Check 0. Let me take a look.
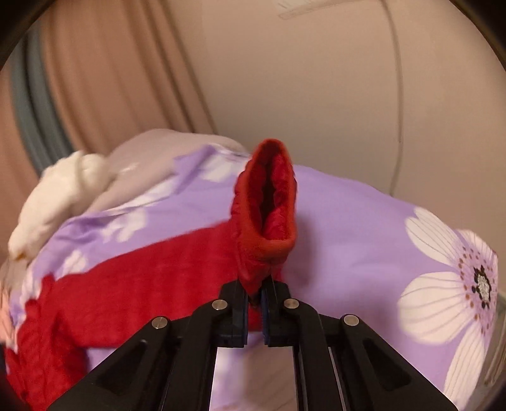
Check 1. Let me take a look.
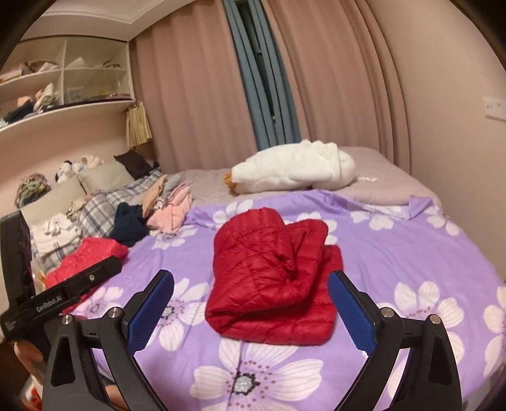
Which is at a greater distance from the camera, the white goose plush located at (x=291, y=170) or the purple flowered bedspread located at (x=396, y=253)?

The more distant is the white goose plush.

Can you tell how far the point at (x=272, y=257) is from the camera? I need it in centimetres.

32.1cm, roughly.

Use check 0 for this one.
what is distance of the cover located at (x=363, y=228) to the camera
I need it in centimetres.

Roughly 19.0cm from the viewpoint.

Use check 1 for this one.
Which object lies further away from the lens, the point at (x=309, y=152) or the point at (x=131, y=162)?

That's the point at (x=131, y=162).

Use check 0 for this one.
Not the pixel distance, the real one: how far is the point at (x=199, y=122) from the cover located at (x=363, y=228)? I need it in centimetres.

I'd say 135.9cm.

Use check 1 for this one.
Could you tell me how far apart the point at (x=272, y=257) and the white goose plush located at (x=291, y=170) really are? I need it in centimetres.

I get 53.1cm.

